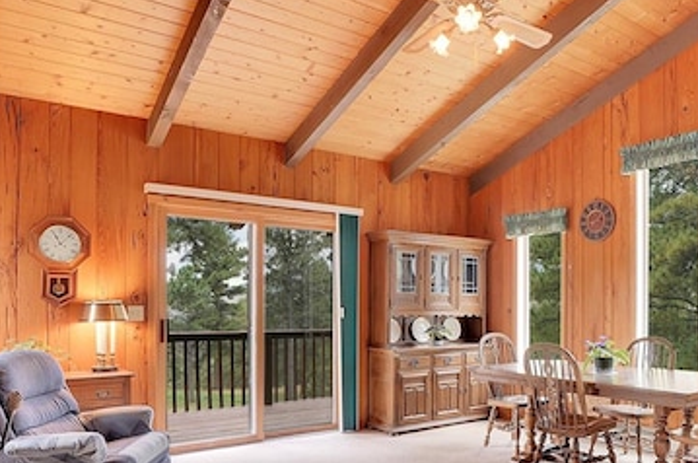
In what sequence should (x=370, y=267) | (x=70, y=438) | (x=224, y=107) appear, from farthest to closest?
(x=370, y=267) → (x=224, y=107) → (x=70, y=438)

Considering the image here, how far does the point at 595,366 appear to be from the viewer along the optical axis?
13.4ft

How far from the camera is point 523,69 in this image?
16.0ft

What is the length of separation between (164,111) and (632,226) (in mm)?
4045

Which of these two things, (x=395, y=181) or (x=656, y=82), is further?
(x=395, y=181)

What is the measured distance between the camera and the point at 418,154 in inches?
241

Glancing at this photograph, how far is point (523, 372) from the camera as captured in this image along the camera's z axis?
425 cm

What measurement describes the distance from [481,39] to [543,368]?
264cm

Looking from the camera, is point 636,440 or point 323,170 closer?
point 636,440

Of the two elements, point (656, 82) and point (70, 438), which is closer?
point (70, 438)

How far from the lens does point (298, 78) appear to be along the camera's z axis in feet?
16.8

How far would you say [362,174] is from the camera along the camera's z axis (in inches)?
252

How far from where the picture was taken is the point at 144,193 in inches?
208

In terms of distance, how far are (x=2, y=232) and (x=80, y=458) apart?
2.30 m

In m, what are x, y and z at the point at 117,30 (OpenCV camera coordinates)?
(-1.52, -1.32, 4.40)

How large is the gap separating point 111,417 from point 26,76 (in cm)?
255

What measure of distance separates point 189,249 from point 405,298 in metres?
2.13

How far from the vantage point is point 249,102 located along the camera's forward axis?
531 centimetres

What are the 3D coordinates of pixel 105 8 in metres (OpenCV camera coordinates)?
(-1.51, -1.38, 4.20)

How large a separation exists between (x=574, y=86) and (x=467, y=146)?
1288mm

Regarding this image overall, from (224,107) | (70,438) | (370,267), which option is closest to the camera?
(70,438)

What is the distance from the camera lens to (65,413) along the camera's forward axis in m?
3.91

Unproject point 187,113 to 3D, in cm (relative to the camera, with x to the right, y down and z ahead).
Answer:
(-132, -96, 538)
